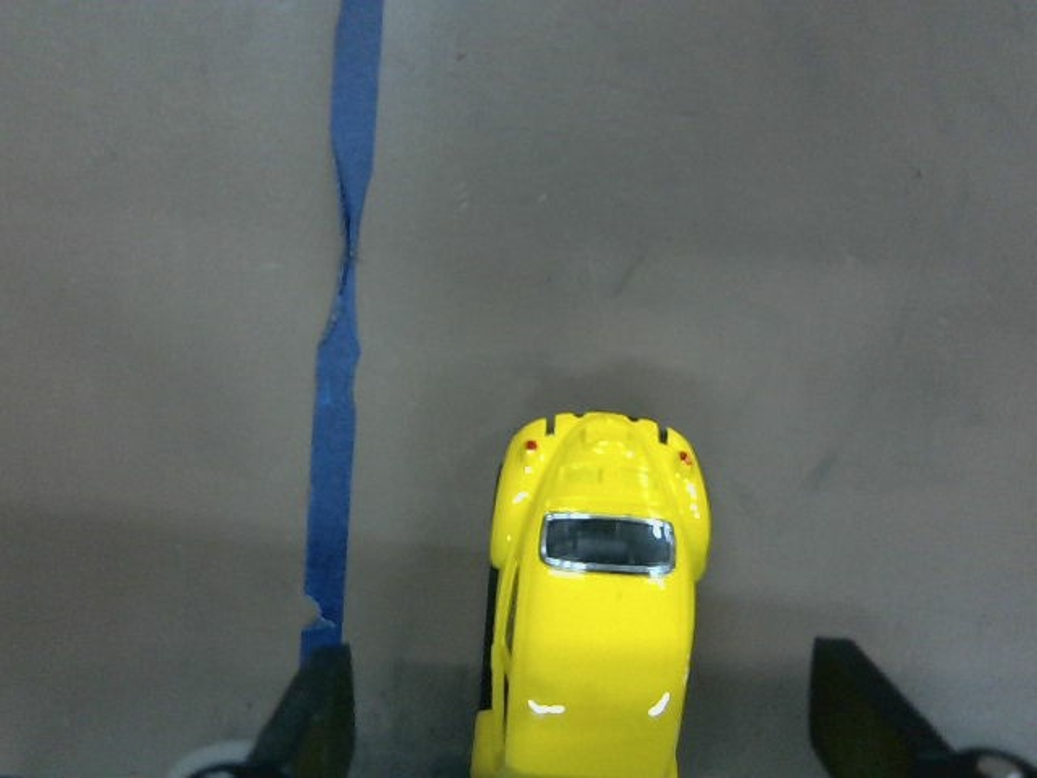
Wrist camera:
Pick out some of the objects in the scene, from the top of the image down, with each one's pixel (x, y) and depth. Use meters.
1. blue tape strip: [360, 21], 0.163 m
2. yellow toy car: [601, 521], 0.147 m

